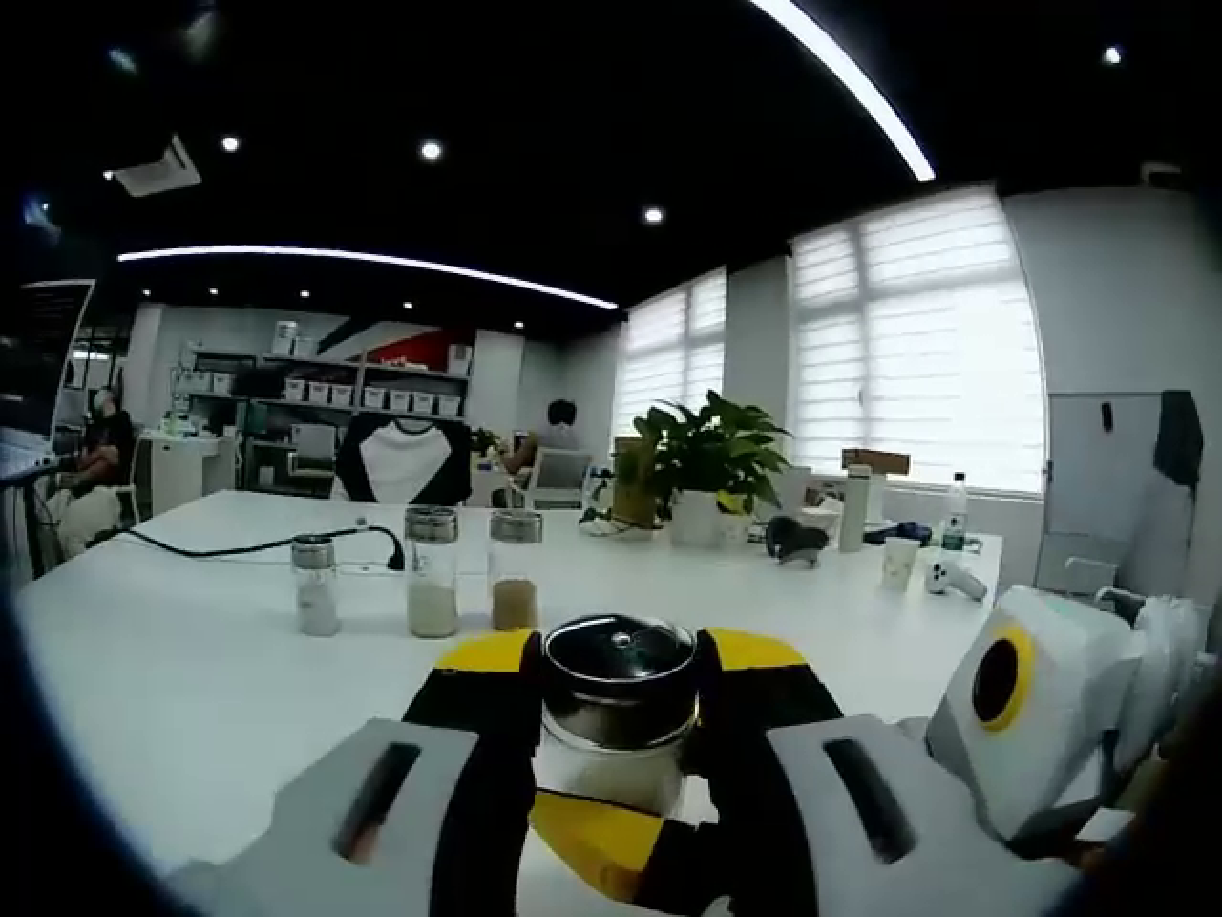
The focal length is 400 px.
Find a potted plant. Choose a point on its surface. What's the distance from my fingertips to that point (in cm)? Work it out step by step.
Where the fingertips would meet: at (616, 609), depth ≈ 12.4 cm
Potted plant: at (715, 453), depth ≈ 85.1 cm
Ahead = object depth - fingertip depth = 85.1 - 12.4 = 72.7 cm
Right of the fingertips ≈ 19.9 cm
Down from the fingertips ≈ -5.4 cm
Straight-line distance = sqrt(ahead^2 + right^2 + down^2) = sqrt(72.7^2 + 19.9^2 + (-5.4)^2) = 75.6 cm
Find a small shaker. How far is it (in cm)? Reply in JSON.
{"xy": [312, 549], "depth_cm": 26.6}
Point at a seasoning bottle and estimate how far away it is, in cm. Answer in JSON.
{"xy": [516, 530], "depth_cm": 37.6}
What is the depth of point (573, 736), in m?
0.088
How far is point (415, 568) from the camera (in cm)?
32.1
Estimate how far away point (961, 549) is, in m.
0.679
